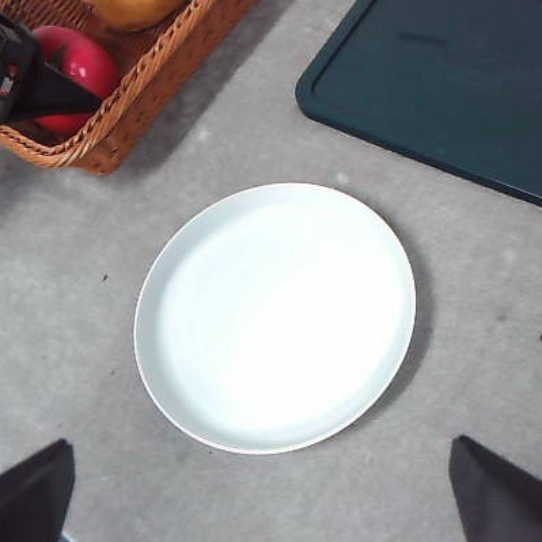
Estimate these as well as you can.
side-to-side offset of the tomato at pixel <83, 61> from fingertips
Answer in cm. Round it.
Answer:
13 centimeters to the left.
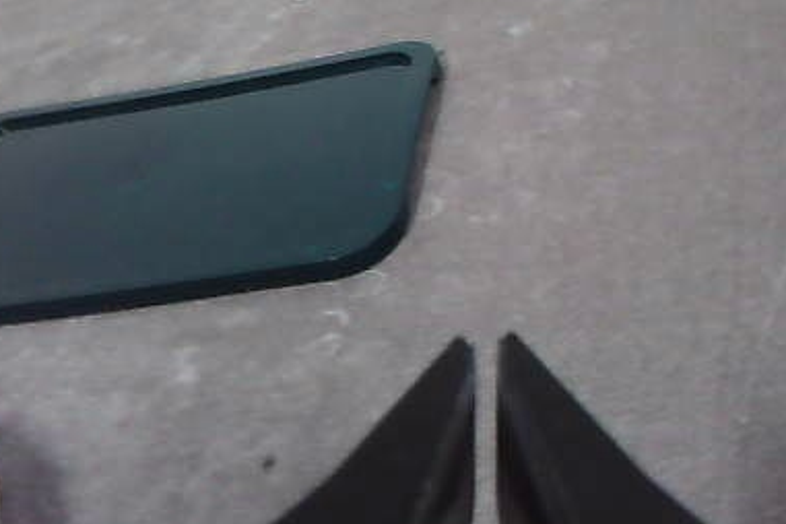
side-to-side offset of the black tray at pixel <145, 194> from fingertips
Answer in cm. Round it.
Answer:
15 centimeters to the left.
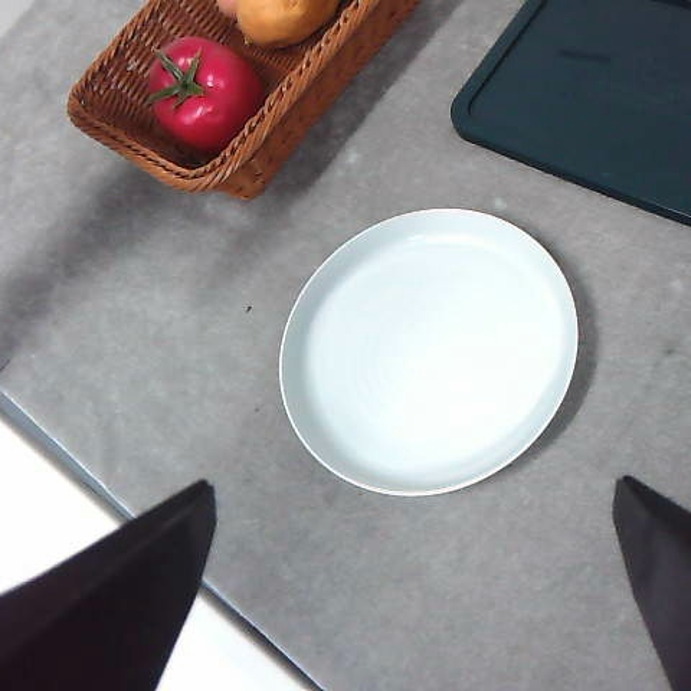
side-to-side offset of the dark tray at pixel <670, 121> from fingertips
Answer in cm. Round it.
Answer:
16 centimeters to the right.
